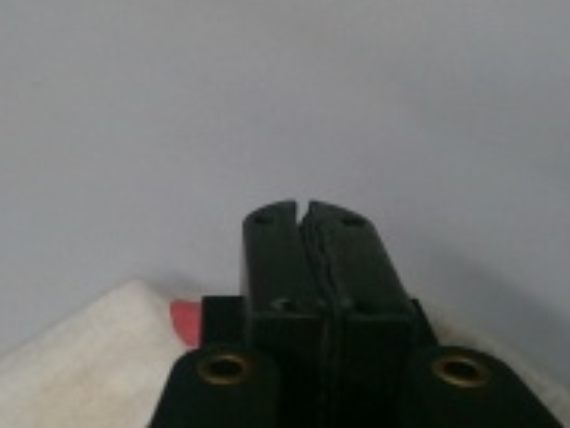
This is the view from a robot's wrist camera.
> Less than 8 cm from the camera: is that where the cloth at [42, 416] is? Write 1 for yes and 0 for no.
0
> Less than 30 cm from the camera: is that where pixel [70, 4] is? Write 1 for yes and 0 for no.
1
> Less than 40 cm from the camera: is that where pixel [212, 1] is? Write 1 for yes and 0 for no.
1
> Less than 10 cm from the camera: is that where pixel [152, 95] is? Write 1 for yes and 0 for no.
0
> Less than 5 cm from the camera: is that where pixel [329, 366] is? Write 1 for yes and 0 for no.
0
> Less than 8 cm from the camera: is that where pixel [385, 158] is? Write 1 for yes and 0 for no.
0
